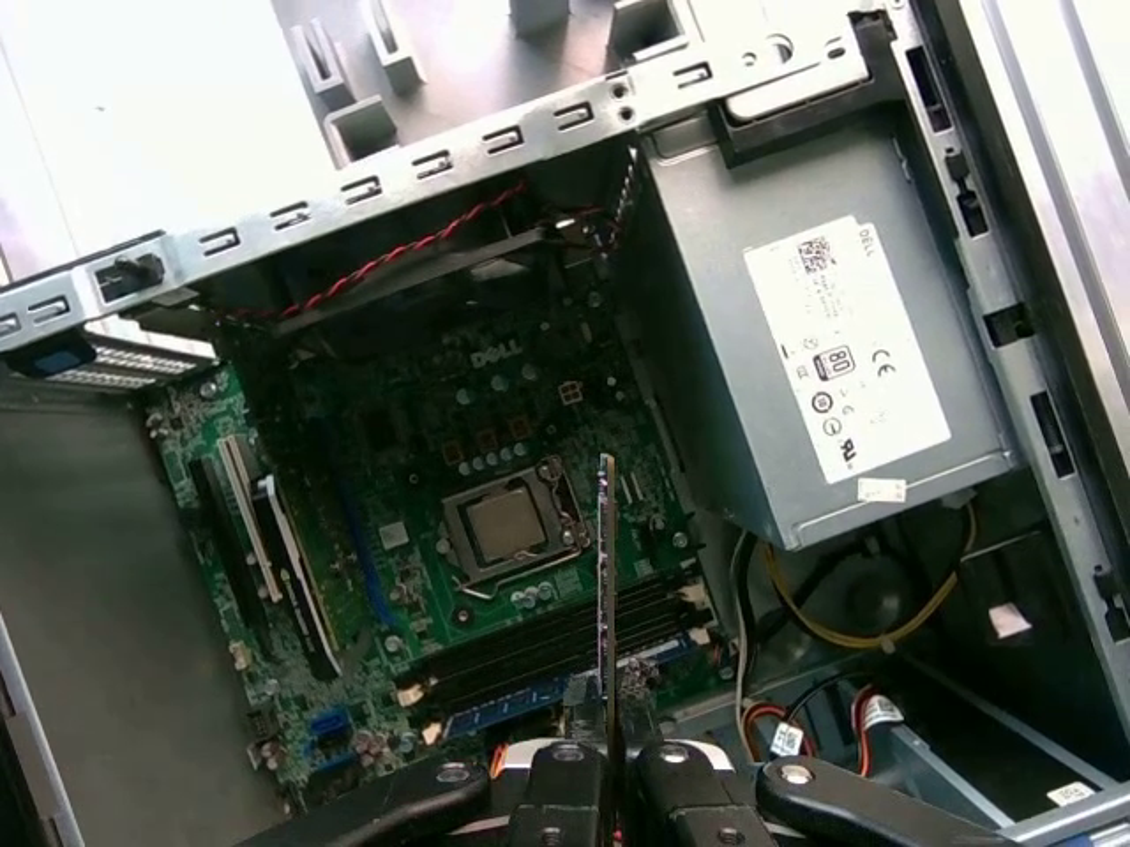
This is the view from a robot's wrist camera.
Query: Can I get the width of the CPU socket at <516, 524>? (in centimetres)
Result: 6.7 cm
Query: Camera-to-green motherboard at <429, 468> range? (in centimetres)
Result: 35.8 cm
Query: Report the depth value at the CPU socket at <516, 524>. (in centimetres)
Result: 35.4 cm
